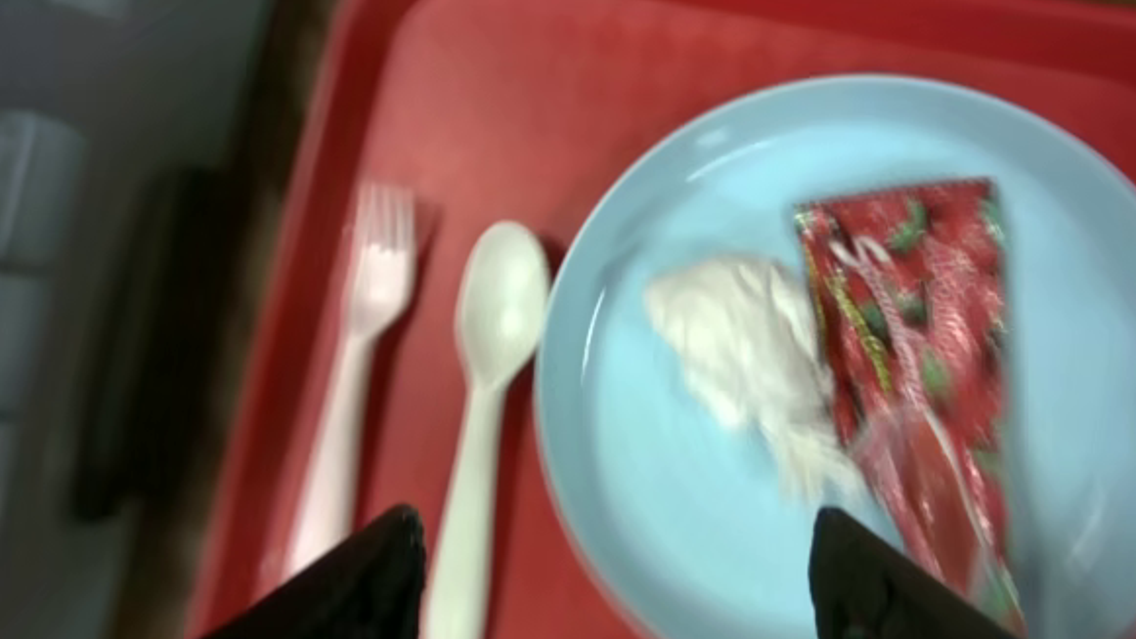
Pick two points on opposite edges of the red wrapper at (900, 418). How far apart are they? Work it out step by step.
True size ≈ 4.8 cm
Edge pixels: (837, 430), (1003, 401)
Size in the image = √((1003 - 837)² + (430 - 401)²) = 169 px
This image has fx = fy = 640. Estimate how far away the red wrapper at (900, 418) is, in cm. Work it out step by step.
Distance from the camera = focal length · true size / size in the image = 640 · 4.8 / 169 = 18.2 cm
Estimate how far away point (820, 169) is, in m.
0.197
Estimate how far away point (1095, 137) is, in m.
0.191
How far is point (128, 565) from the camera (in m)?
0.271
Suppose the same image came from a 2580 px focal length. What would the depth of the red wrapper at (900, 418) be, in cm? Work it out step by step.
Distance from the camera = focal length · true size / size in the image = 2580 · 4.8 / 169 = 73.3 cm
